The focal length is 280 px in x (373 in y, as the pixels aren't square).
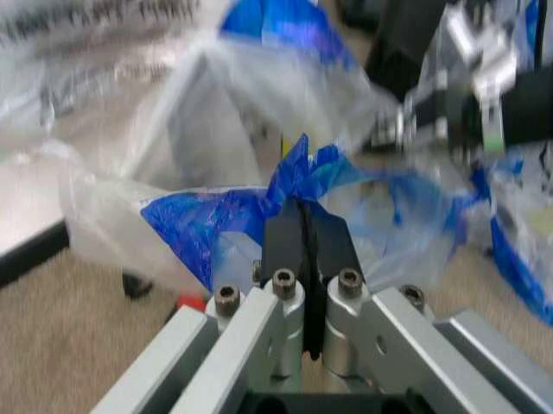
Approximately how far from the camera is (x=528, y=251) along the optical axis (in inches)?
21.14

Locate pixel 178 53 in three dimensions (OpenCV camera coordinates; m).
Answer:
(-0.139, -0.163, 0.396)

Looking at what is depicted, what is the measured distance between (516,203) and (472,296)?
162mm

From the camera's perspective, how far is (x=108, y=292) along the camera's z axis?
0.50 metres

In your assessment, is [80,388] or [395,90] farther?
[395,90]

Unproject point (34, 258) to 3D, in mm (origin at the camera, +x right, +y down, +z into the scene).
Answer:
(-428, 71, 488)

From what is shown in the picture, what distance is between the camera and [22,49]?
311mm

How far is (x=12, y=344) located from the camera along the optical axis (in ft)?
1.44

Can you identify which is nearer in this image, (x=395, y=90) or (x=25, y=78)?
(x=25, y=78)

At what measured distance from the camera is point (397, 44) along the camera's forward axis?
2.381 feet

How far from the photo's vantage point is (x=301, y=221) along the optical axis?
125 millimetres

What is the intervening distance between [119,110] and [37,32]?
0.11 metres

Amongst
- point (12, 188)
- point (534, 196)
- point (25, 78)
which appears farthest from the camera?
point (534, 196)

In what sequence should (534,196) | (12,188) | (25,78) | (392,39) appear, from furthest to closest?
(392,39)
(534,196)
(12,188)
(25,78)

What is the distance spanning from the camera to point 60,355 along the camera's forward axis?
441 millimetres

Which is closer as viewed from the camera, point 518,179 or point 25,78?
point 25,78

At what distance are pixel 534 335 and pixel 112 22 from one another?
0.83 metres

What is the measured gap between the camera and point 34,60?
322mm

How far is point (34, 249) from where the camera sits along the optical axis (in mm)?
482

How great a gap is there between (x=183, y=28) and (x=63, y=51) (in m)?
0.15

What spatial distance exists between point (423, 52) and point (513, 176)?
0.946 feet

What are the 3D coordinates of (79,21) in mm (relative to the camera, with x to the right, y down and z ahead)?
(-239, -167, 338)

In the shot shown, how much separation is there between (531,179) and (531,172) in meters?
0.01
